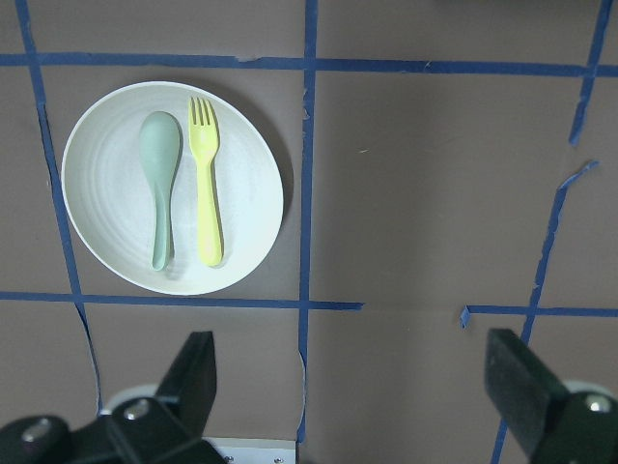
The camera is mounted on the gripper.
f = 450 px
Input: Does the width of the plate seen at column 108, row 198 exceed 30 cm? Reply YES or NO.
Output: NO
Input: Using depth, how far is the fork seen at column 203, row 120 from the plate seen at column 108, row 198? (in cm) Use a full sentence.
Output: The direct distance between the fork seen at column 203, row 120 and the plate seen at column 108, row 198 works out to 12.3 cm.
